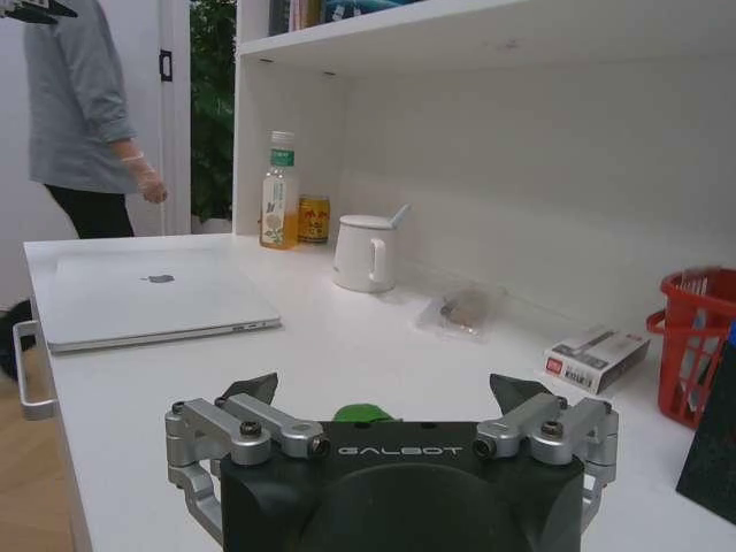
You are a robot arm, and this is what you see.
(1) Which is more close to camera, point <48, 524> or point <176, 135>?
Solution: point <48, 524>
(2) Who's farther from the camera here, point <556, 79> or point <301, 127>?
Solution: point <301, 127>
(3) Point <304, 190> is how far from the camera? Use cm.
Solution: 95
